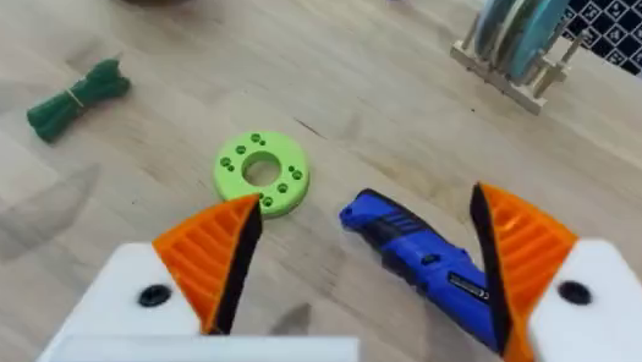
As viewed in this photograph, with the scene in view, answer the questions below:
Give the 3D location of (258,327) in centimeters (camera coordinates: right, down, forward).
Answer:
(-5.3, 12.6, 39.3)

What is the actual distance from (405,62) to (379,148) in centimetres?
12.6

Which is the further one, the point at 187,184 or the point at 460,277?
the point at 187,184

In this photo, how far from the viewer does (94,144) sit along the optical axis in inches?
17.95

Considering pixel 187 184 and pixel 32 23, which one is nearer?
pixel 187 184

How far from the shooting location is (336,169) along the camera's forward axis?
46.3cm

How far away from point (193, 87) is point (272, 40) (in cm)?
10.8

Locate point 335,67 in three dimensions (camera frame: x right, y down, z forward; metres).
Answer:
(0.018, -0.132, 0.519)

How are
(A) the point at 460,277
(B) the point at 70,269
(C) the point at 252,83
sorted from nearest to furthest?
(A) the point at 460,277 → (B) the point at 70,269 → (C) the point at 252,83

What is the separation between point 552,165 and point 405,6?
27.1cm

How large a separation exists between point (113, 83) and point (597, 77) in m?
0.57

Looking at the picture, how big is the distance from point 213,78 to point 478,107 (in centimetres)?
30.3

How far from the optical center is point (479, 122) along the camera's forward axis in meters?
0.50

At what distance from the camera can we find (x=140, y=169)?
448 mm

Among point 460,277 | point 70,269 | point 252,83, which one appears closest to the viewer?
point 460,277

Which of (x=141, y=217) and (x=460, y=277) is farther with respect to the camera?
(x=141, y=217)

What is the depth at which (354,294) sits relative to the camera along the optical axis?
40.9 cm

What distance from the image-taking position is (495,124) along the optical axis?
0.50 meters

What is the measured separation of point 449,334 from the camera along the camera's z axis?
39.9 centimetres

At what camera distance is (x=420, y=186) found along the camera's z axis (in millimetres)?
460

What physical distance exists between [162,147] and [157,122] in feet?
0.10

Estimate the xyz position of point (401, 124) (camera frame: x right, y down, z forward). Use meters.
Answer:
(0.090, -0.063, 0.492)

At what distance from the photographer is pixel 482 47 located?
488 millimetres
